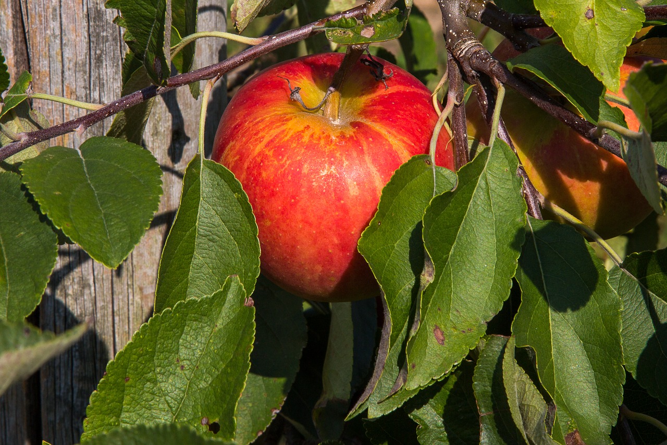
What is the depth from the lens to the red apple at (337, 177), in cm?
99.2
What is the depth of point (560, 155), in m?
1.01
